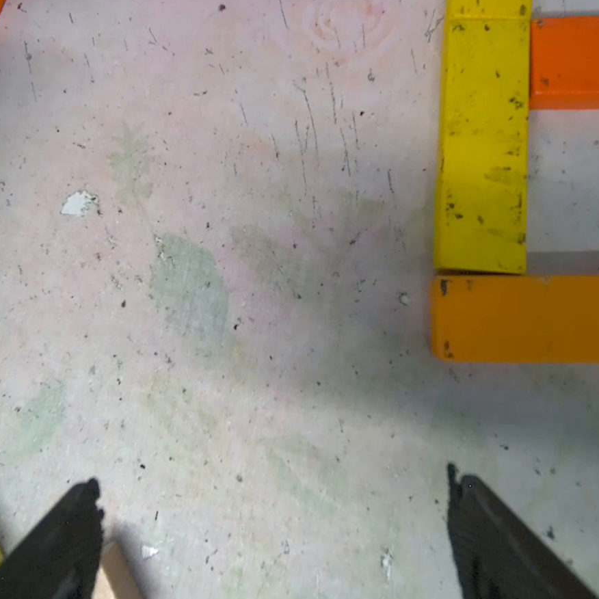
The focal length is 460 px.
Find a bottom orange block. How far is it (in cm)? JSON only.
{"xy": [501, 318], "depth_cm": 16.1}
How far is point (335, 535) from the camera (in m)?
0.171
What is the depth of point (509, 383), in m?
0.170
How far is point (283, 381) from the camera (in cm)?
18.2
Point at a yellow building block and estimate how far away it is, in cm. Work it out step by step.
Pixel: (487, 48)
Edges: (479, 271), (484, 20)
Span in pixels = √((484 − 479)² + (271 − 20)²) = 251 px
True span ≈ 9.0 cm
Depth = focal length × true span ÷ span in pixels = 460 × 9.0 ÷ 251 = 16.5 cm
